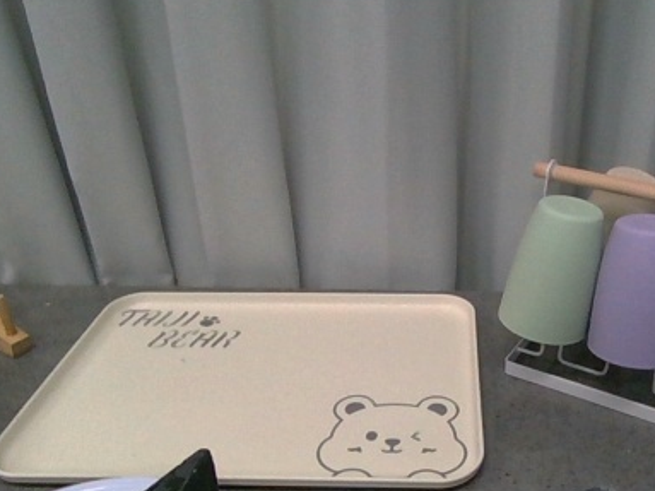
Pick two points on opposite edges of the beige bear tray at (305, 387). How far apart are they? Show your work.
Actual span ~ 38.6 cm
Edge pixels: (41, 386), (478, 392)
Apparent span = sqrt((478 - 41)**2 + (392 - 386)**2) = 437 px
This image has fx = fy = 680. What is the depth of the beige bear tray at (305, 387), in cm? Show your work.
Distance from the camera = focal length * actual span / apparent span = 680 * 38.6 / 437 = 60.1 cm
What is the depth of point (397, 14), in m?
0.602
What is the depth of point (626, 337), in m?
0.532
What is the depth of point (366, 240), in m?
0.726
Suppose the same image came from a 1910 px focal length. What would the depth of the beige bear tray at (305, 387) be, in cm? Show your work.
Distance from the camera = focal length * actual span / apparent span = 1910 * 38.6 / 437 = 168.7 cm
